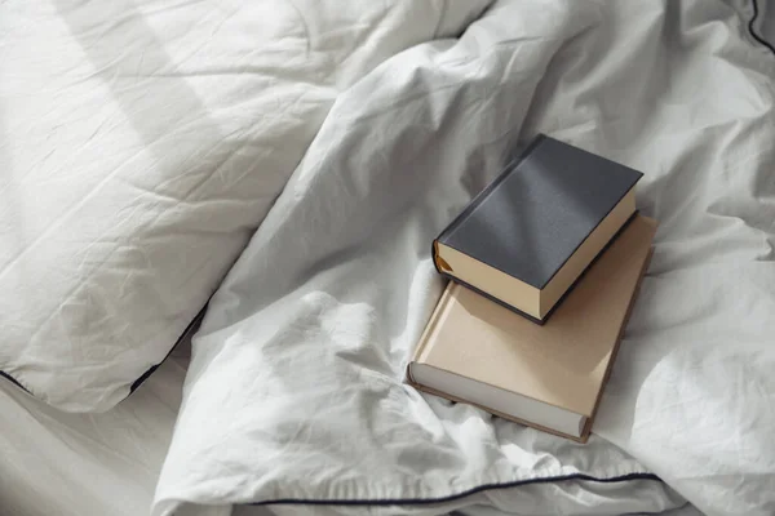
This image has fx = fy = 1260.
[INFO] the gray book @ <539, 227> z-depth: 96.6 centimeters
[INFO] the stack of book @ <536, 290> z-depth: 92.9 centimeters
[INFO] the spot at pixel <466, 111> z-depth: 104.6 centimeters
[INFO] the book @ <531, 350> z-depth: 94.6 centimeters
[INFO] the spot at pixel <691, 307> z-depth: 95.7 centimeters
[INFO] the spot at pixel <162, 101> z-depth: 103.2 centimeters
